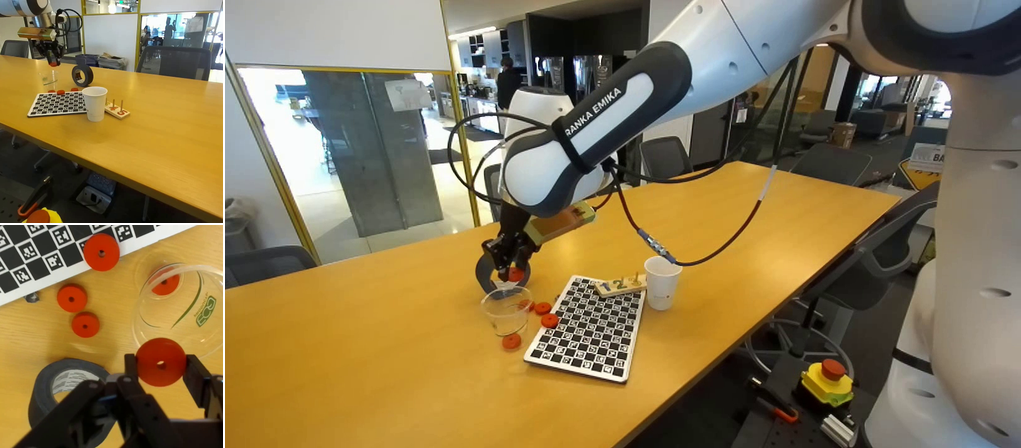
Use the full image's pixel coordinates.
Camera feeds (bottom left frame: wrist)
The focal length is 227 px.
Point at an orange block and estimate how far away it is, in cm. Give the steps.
Pixel: (160, 373)
Edges: (159, 338), (163, 386)
Apparent span = √((163 − 159)² + (386 − 338)²) = 48 px
Real span ≈ 3.6 cm
Distance = focal length × real span / apparent span = 227 × 3.6 / 48 = 17.0 cm
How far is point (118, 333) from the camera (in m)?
0.327
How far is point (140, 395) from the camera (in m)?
0.103
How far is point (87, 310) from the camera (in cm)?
30.3
